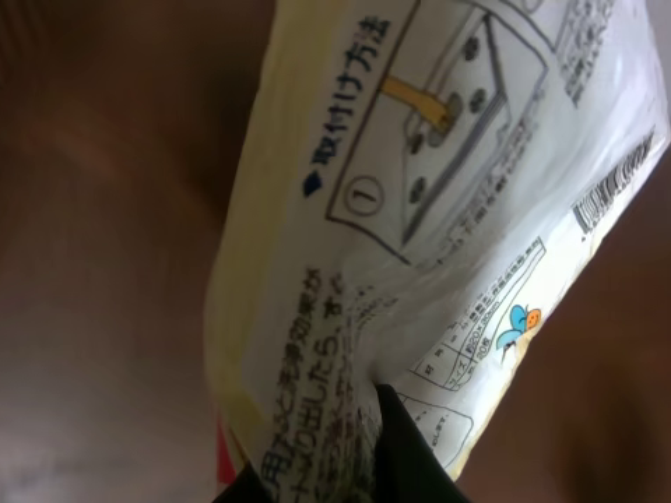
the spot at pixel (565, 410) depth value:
0.48 metres
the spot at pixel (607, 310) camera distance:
0.53 metres
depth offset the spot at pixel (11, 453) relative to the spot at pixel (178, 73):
-0.07 metres
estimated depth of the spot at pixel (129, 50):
0.33 metres
